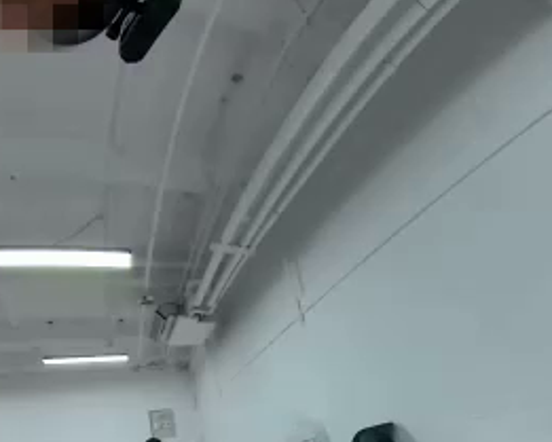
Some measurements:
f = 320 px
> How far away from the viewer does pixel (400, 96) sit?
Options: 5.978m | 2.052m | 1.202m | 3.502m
2.052m
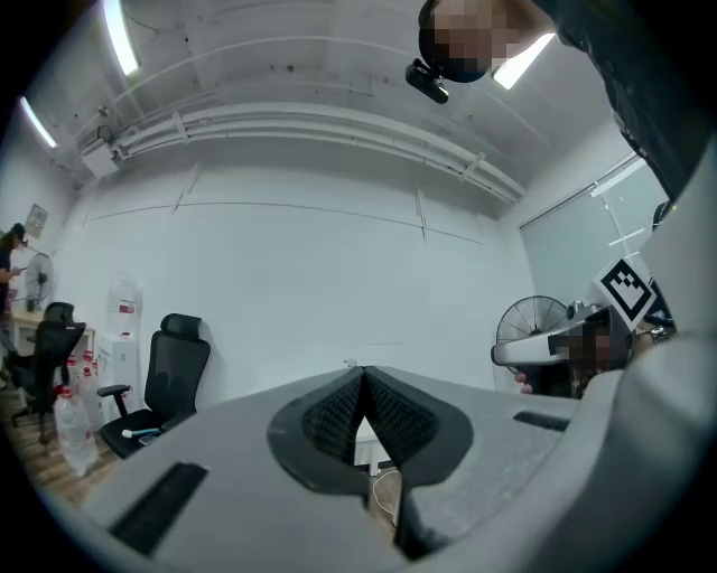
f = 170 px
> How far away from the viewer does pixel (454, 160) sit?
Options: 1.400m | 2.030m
1.400m
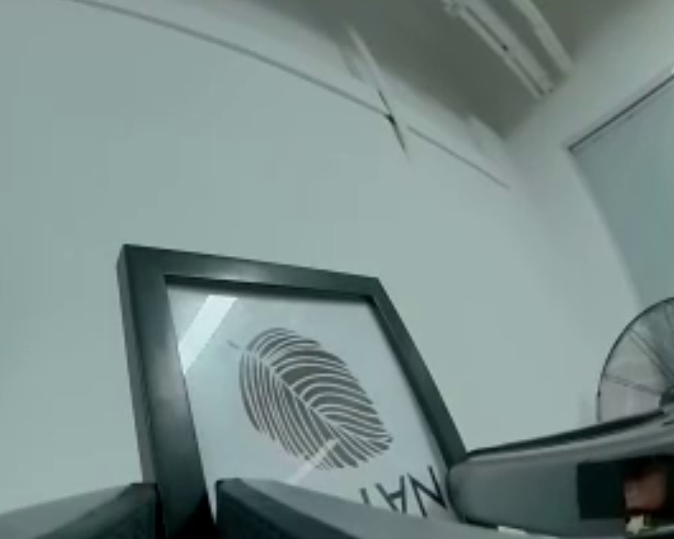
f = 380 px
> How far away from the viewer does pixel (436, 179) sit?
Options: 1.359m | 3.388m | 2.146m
1.359m
